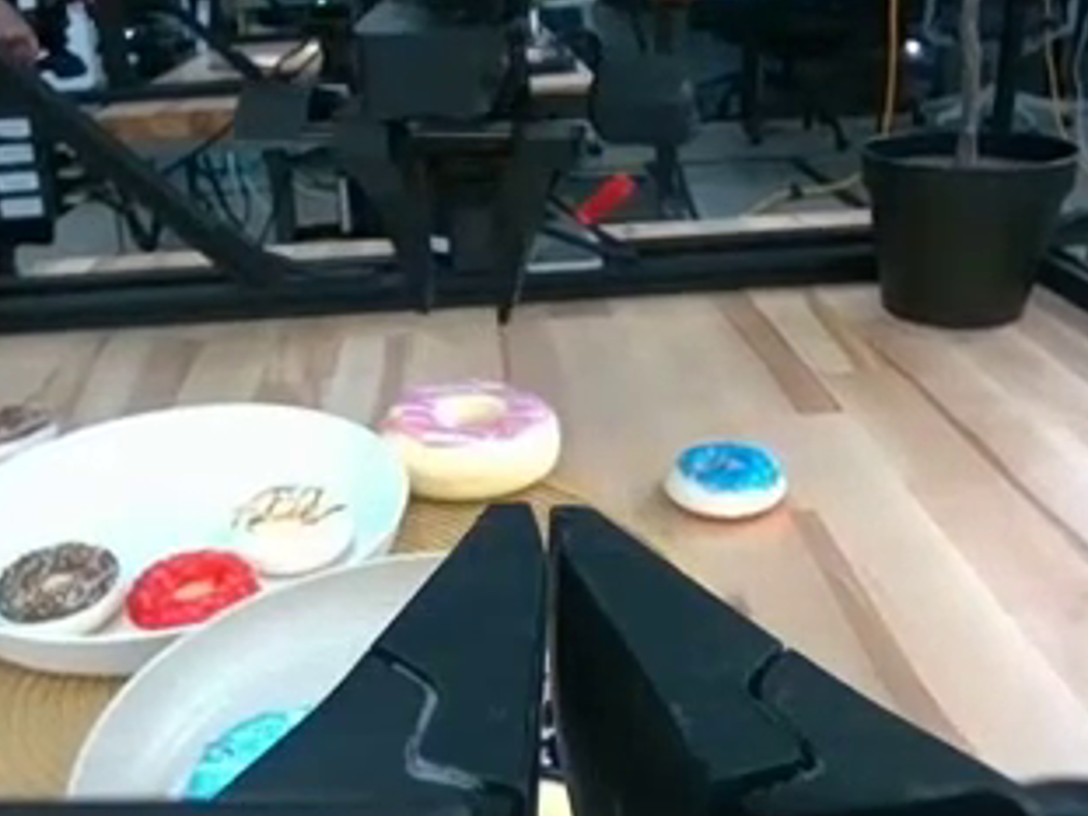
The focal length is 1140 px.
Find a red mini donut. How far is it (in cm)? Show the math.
Position in the image: (197, 583)
Edge pixels: (128, 601), (252, 576)
Apparent span = √((252 − 128)² + (601 − 576)²) = 126 px
True span ≈ 4.4 cm
Distance from the camera = focal length × true span ÷ apparent span = 1140 × 4.4 ÷ 126 = 39.8 cm
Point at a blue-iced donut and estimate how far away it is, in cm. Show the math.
Position in the image: (725, 478)
Edge pixels: (669, 479), (785, 479)
Apparent span = 785 − 669 = 116 px
True span ≈ 4.8 cm
Distance from the camera = focal length × true span ÷ apparent span = 1140 × 4.8 ÷ 116 = 47.2 cm
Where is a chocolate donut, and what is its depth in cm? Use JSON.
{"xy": [57, 583], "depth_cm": 42.1}
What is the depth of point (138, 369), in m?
0.69
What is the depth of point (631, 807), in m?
0.08
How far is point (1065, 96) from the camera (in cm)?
435.3
